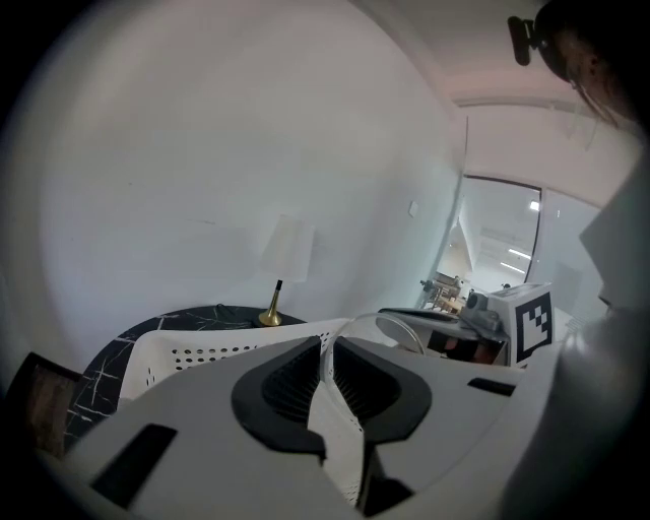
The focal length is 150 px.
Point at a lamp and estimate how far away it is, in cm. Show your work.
Pixel: (287, 253)
Endpoints: (261, 268), (306, 276)
Size in pixels = sqrt((306 - 261)^2 + (276 - 268)^2) = 46 px
Real size: about 14.1 cm
Distance = focal length * real size / size in pixels = 150 * 14.1 / 46 = 46.0 cm
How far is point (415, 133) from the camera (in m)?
0.73
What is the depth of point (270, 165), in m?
0.44
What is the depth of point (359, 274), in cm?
84.9
